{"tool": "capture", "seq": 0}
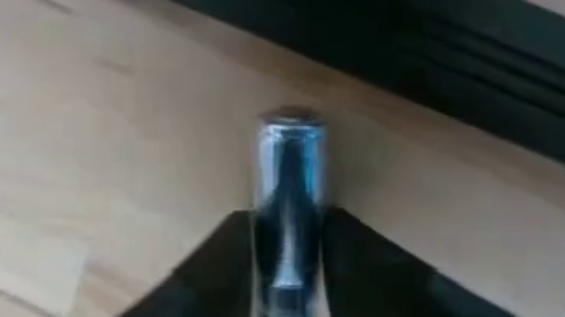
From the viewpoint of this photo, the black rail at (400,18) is 0.087 m away.
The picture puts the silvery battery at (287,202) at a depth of 0.094 m.
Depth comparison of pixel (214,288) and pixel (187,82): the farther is pixel (187,82).
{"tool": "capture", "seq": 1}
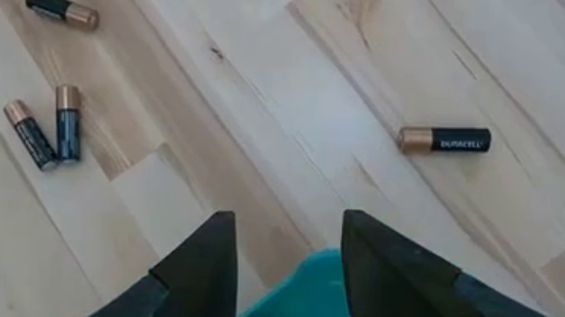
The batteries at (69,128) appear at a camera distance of 0.296 m.
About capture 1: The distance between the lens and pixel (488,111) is 0.304 m.
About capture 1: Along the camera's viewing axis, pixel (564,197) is 0.295 m out.
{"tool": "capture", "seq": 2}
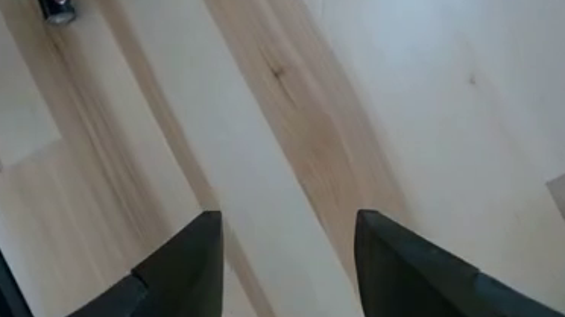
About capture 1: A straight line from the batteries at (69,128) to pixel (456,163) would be 0.236 m long.
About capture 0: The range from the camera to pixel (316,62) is 0.093 m.
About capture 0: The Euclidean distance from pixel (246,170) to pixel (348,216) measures 0.023 m.
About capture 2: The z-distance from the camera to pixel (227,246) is 0.219 m.
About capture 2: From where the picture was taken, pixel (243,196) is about 0.218 m away.
